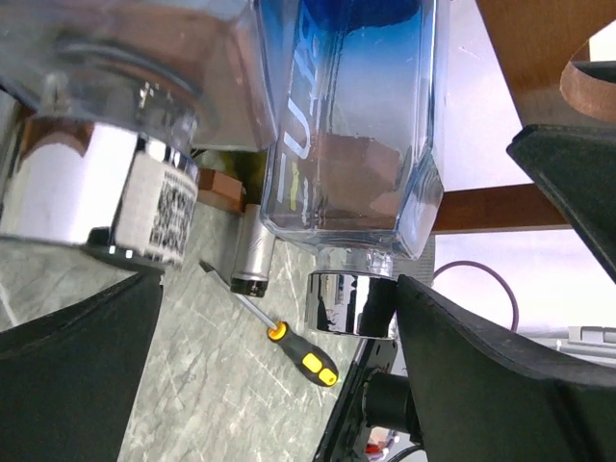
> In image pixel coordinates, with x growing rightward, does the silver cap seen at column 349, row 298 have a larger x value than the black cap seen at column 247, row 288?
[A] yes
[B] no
A
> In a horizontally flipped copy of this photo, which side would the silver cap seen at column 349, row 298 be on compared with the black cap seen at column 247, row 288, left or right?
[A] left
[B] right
A
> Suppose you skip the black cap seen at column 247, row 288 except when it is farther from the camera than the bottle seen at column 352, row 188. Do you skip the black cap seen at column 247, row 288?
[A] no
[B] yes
A
